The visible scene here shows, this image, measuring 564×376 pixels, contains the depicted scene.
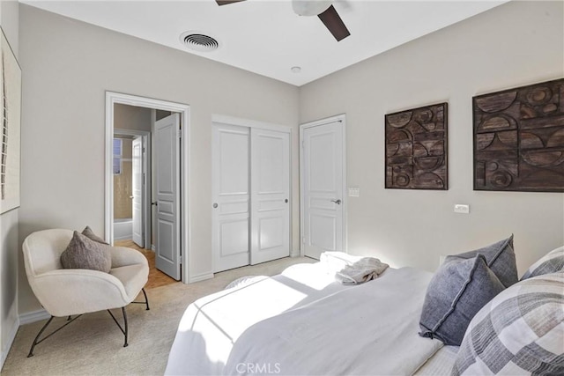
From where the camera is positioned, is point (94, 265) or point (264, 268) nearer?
point (94, 265)

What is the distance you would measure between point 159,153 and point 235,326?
3.23 metres

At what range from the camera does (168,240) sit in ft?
11.8

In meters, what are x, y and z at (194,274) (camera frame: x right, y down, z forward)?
(-1.07, 1.05, 3.40)

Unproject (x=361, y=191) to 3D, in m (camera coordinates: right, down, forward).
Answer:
(1.04, 0.05, 3.63)

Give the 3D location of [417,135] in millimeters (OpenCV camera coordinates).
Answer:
(1478, -578, 3059)

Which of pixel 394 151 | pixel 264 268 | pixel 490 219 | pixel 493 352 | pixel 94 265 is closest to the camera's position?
pixel 493 352

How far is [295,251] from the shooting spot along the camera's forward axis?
14.8 feet

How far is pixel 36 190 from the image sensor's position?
2455 mm

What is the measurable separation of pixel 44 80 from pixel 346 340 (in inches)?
125

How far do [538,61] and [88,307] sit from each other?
13.1 ft

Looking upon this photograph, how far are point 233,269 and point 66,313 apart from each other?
210 cm

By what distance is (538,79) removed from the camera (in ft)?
7.56

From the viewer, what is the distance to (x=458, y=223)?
9.12 ft

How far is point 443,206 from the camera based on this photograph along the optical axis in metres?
2.88

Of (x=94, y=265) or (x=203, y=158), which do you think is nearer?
(x=94, y=265)

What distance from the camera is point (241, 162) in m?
3.94

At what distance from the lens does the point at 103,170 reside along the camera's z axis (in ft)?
9.17

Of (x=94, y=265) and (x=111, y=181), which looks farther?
(x=111, y=181)

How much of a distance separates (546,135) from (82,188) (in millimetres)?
4070

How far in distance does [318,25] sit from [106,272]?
291 centimetres

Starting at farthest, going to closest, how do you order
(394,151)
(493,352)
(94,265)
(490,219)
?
(394,151)
(490,219)
(94,265)
(493,352)

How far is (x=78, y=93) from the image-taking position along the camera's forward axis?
8.75 ft
